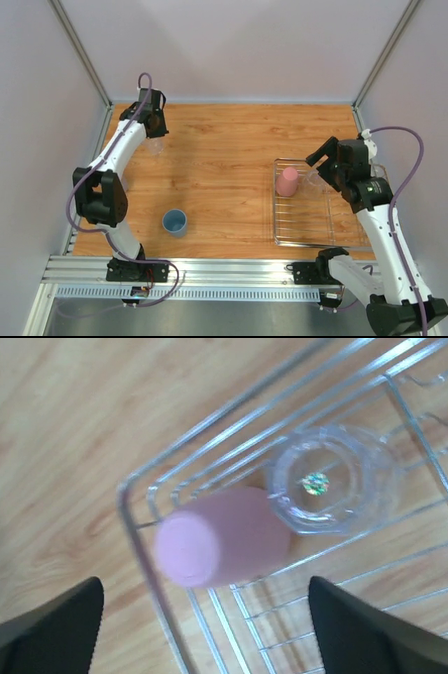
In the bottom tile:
To be level with the pink cup at (213, 541), the gripper must still advance 7.3 centimeters.
The left/right displacement of the pink cup at (213, 541) relative to the tool tip is 0.4 centimeters to the right.
